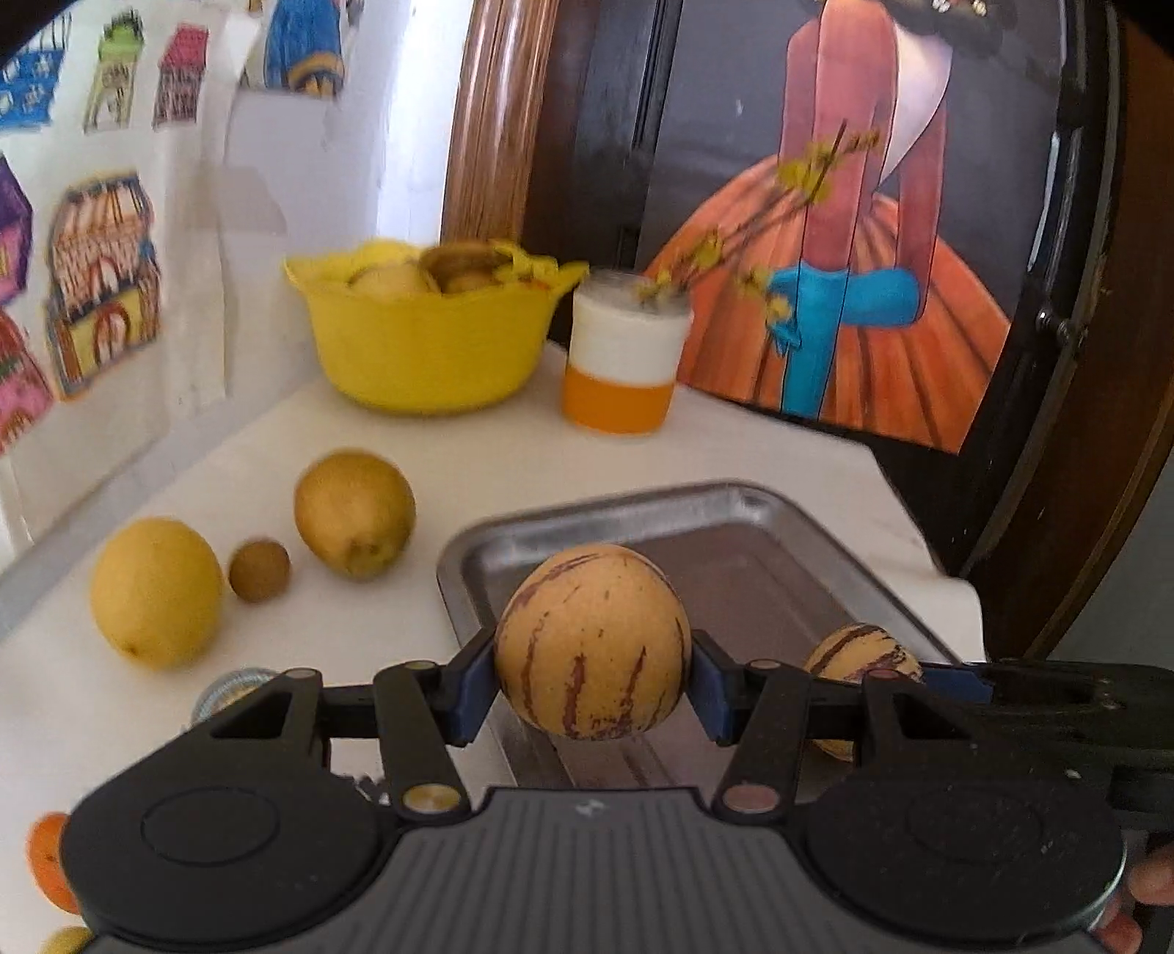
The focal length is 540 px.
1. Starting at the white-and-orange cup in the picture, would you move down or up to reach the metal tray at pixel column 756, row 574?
Down.
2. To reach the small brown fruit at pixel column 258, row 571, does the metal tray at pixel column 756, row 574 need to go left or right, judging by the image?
Left.
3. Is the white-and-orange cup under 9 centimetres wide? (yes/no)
Yes.
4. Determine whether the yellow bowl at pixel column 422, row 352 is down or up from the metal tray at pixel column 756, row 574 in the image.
Up.
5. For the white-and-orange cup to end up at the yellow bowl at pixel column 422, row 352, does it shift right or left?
Left.
